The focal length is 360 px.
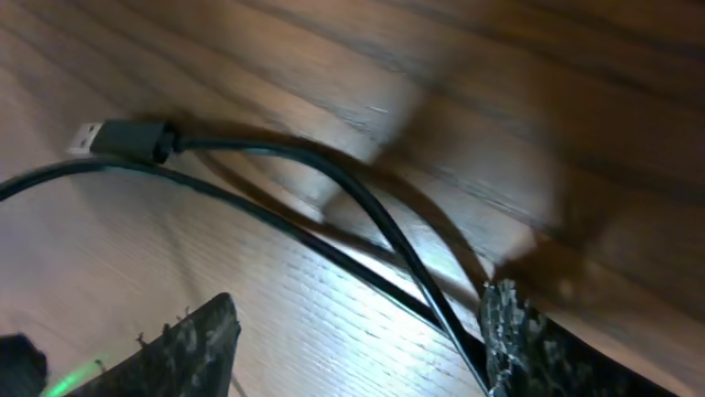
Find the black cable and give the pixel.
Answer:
(383, 220)

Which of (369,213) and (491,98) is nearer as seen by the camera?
(491,98)

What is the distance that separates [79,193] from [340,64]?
151 mm

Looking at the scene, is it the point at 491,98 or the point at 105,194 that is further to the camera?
the point at 105,194

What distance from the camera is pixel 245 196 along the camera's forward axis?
0.124 meters

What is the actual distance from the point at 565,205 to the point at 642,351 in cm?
4.2

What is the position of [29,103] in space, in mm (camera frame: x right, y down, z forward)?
(-143, -42, 158)

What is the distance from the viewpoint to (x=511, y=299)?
0.087 m

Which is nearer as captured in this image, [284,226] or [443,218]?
[443,218]

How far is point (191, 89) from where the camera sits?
4.57 inches

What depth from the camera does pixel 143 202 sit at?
150 millimetres

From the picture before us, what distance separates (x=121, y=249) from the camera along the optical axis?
172mm

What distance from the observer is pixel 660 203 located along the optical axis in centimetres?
7.4

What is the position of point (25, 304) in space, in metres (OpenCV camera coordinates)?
(-0.235, 0.078, 0.258)

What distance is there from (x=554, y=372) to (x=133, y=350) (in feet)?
0.742

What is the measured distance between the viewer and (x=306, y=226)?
0.384ft

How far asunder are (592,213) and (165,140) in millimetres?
128

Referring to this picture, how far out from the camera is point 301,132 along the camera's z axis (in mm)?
104
